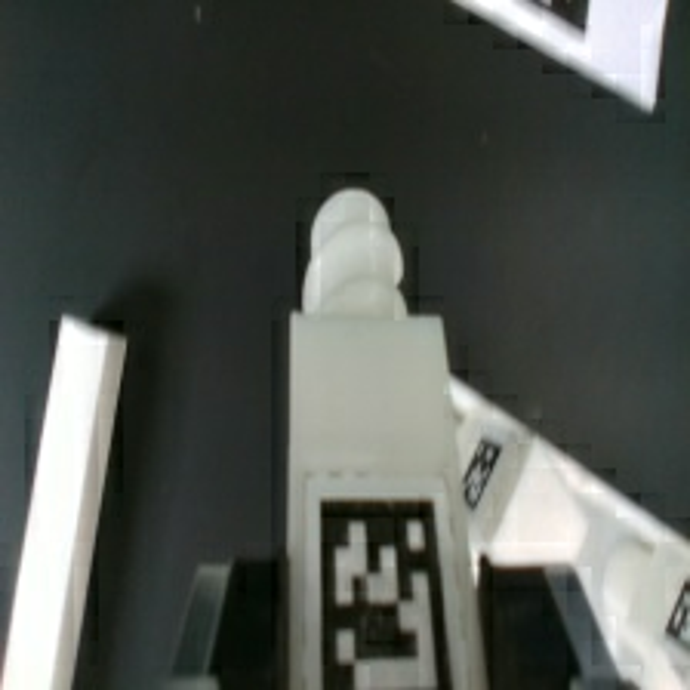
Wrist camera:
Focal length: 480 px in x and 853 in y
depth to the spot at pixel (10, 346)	24 centimeters
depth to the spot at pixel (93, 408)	22 centimeters
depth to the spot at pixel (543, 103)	29 centimeters
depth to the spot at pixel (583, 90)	29 centimeters
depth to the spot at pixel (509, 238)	29 centimeters
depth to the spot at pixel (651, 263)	30 centimeters
